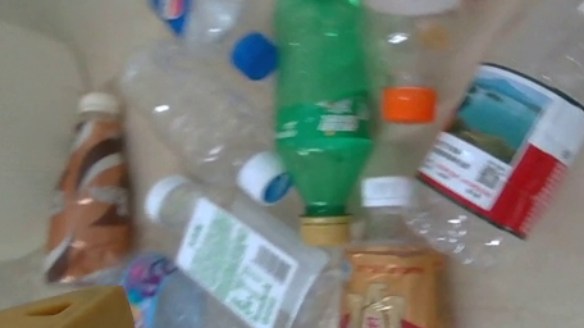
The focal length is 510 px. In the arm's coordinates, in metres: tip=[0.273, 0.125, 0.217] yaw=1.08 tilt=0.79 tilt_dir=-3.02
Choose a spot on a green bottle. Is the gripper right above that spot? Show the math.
Green bottle: pixel (323, 83)
Spot straight below the gripper: (553, 244)
Gap right in the image ≈ -0.112 m
Gap up in the image ≈ 0.090 m
Image right, in the arm's axes = (cos(yaw), sin(yaw)) = (cos(1.08), sin(1.08)) = (0.471, 0.882)
Image up, in the arm's axes = (-sin(yaw), cos(yaw)) = (-0.882, 0.471)
Move = gap right × image right + gap up × image up = -0.112 × (0.471, 0.882) + 0.090 × (-0.882, 0.471) = (-0.132, -0.056) m
Target = tip + move = (0.273, 0.125) + (-0.132, -0.056) = (0.141, 0.069) m
Distance to move = √((-0.132)² + (-0.056)²) = 0.143 m
Lined up (within 0.02 m)? 0.143 ≥ 0.02, so no
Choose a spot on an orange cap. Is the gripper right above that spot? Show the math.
Orange cap: pixel (405, 105)
Spot straight below the gripper: (553, 244)
Gap right in the image ≈ -0.065 m
Gap up in the image ≈ 0.074 m
Image right, in the arm's axes = (cos(yaw), sin(yaw)) = (cos(1.08), sin(1.08)) = (0.471, 0.882)
Image up, in the arm's axes = (-sin(yaw), cos(yaw)) = (-0.882, 0.471)
Move = gap right × image right + gap up × image up = -0.065 × (0.471, 0.882) + 0.074 × (-0.882, 0.471) = (-0.096, -0.022) m
Target = tip + move = (0.273, 0.125) + (-0.096, -0.022) = (0.177, 0.103) m
Distance to move = √((-0.096)² + (-0.022)²) = 0.098 m
Lined up (within 0.02 m)? 0.098 ≥ 0.02, so no
